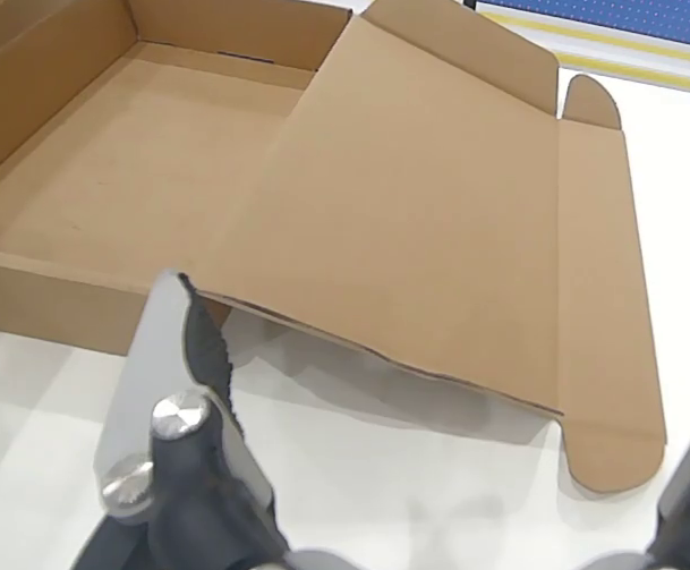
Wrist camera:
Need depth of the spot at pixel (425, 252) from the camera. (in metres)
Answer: 0.321
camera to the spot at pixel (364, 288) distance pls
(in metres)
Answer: 0.295
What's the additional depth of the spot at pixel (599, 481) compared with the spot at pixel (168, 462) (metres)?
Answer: 0.176
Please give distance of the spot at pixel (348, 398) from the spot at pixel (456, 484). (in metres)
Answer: 0.074
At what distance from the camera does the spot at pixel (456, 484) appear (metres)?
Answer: 0.277
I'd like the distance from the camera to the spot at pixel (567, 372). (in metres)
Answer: 0.306
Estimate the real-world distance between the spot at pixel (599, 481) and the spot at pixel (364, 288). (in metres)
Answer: 0.158
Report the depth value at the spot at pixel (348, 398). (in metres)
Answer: 0.311
